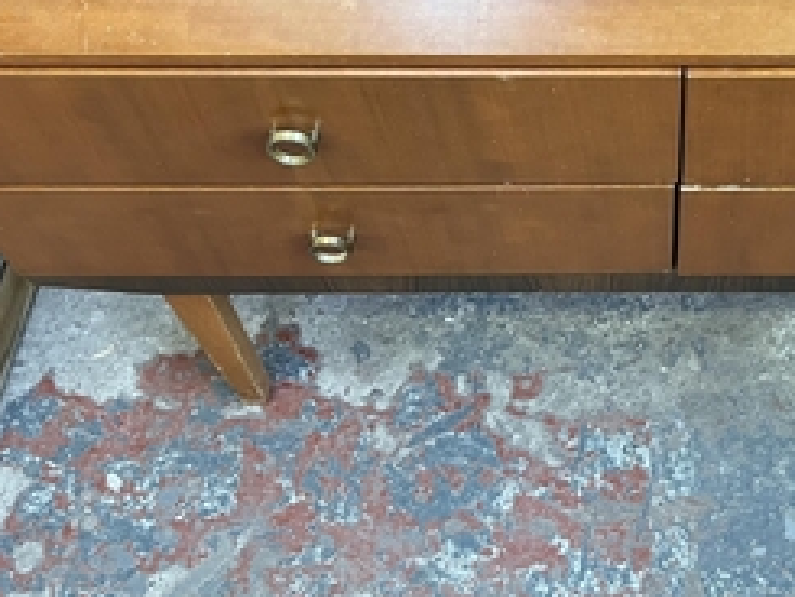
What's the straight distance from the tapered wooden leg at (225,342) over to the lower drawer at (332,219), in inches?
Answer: Somewhere around 11.6 in.
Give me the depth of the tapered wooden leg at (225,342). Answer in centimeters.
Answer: 179.0 cm or so.
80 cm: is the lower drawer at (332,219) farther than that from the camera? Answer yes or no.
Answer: yes
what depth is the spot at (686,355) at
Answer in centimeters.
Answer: Estimated at 194.5 cm.
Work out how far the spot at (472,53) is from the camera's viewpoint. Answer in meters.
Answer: I'd estimate 1.399 m.
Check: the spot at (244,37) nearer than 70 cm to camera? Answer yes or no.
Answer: no
